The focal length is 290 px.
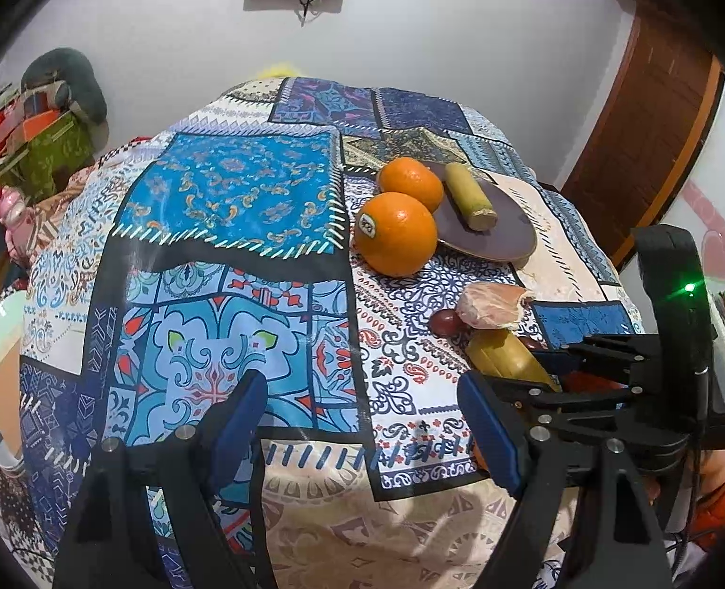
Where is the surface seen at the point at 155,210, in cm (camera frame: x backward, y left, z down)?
(-20.8, 18.8, -7.7)

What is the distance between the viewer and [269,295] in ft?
0.666

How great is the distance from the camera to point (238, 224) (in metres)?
0.239

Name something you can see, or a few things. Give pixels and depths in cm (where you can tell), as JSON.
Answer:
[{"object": "cloth", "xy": [210, 285], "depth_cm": 18.2}, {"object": "patchwork-print blue tablecloth", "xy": [230, 255], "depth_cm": 21.2}, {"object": "dark wooden door", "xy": [646, 133]}]

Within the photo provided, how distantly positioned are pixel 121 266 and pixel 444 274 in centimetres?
28.3

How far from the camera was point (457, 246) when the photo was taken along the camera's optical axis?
0.239 metres

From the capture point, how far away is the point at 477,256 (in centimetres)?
23.7

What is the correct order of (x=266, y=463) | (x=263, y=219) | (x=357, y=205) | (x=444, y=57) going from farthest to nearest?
1. (x=444, y=57)
2. (x=357, y=205)
3. (x=263, y=219)
4. (x=266, y=463)

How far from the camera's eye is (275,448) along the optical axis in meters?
0.134

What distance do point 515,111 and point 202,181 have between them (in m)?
1.824

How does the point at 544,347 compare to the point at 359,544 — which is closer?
the point at 359,544

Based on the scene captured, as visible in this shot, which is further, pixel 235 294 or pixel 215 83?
pixel 215 83

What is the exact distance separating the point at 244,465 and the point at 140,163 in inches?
12.59

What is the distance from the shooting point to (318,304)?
205 mm

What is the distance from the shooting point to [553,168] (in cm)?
174.7

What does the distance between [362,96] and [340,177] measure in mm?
386

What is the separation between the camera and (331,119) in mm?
444

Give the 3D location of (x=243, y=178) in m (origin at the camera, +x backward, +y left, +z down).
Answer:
(-0.272, 0.125, -0.123)
